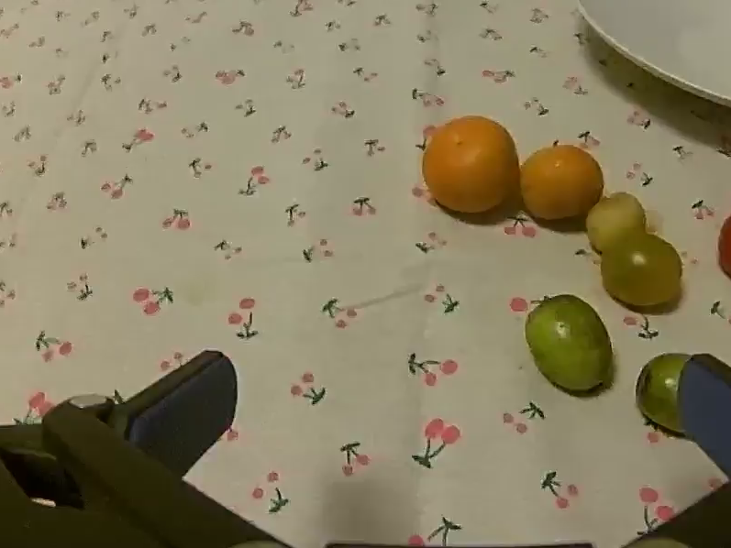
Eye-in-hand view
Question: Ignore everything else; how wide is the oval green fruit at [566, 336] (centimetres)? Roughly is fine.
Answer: 3cm or so.

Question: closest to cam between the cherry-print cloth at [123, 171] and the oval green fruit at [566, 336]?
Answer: The oval green fruit is nearer the lens.

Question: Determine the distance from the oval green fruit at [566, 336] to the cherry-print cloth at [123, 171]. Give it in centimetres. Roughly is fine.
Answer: Roughly 22cm.

